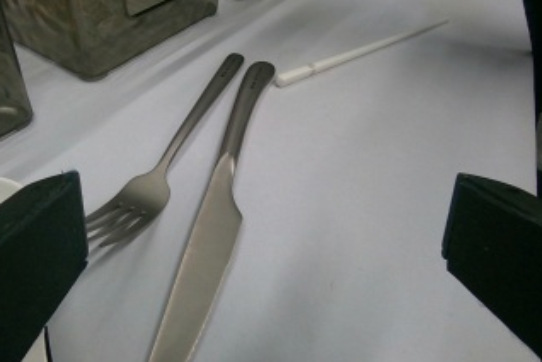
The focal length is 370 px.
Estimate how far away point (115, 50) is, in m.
0.241
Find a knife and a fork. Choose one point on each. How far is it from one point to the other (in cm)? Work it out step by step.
Knife: pixel (215, 229), depth ≈ 17.3 cm
Fork: pixel (125, 216), depth ≈ 17.2 cm
Gap across the image ≈ 4.2 cm
Depth gap = 17.3 - 17.2 = 0.1 cm
Total distance = √(gap across the image² + depth gap²) = √(4.2² + 0.1²) = 4.2 cm
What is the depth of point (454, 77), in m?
0.302
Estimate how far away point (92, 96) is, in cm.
23.0
